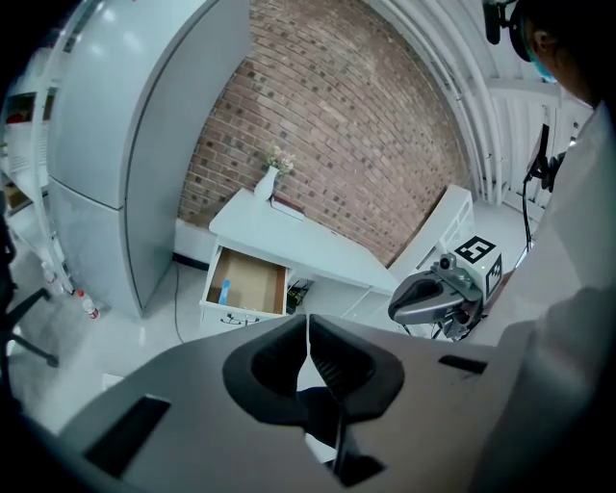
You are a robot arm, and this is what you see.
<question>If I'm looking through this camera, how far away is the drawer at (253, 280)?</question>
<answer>64 centimeters</answer>
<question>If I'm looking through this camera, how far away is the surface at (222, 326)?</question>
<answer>74 centimeters</answer>
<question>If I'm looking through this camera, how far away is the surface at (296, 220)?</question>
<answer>96 centimeters</answer>
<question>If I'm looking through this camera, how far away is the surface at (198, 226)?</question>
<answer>95 centimeters</answer>
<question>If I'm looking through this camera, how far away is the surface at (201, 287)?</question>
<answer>97 centimeters</answer>
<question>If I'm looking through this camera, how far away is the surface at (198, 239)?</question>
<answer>97 centimeters</answer>
